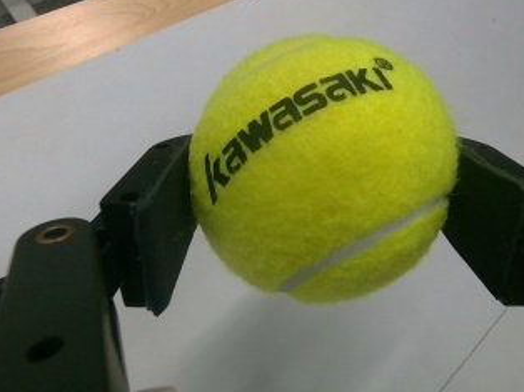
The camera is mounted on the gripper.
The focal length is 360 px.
To grasp the yellow tennis ball at pixel 324,167, what opening width is needed? Tell me briefly.
Answer: Probably around 2.1 in.
If I'm looking through this camera, how far away is the yellow tennis ball at pixel 324,167? Tell me briefly.
Answer: 2.3 in, roughly.
